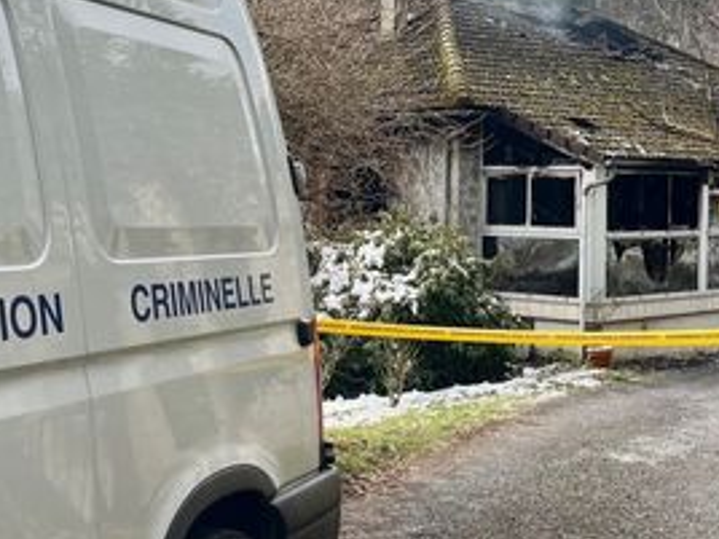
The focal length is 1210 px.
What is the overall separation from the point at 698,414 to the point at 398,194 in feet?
26.1

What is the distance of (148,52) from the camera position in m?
3.44

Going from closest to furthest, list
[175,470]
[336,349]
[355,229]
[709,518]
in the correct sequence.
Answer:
[175,470] < [709,518] < [336,349] < [355,229]

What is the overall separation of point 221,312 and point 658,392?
11.2m

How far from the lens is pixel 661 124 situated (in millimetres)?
18678

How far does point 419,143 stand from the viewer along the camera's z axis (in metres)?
19.1

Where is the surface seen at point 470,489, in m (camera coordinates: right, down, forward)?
(0.76, 1.50, 8.29)

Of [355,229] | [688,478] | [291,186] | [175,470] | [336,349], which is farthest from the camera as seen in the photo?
[355,229]

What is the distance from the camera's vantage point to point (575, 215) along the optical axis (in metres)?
18.2

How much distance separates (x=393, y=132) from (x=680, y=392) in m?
6.81

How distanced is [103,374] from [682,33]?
25811mm

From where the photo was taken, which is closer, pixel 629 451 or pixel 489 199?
pixel 629 451

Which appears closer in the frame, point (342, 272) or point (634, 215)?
point (342, 272)

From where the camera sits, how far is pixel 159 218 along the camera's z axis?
3313 millimetres

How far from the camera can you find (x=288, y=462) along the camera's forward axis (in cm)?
400

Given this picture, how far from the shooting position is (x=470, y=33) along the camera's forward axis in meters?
20.7

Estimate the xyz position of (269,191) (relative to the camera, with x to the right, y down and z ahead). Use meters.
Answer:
(-0.30, -0.26, 4.03)

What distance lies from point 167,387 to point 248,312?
1.76 feet

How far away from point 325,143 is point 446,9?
17.4ft

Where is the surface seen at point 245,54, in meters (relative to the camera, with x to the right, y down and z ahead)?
(-0.38, -0.72, 4.04)

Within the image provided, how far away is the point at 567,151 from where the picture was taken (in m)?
17.6

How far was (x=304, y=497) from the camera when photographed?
4079mm

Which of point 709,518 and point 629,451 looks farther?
point 629,451
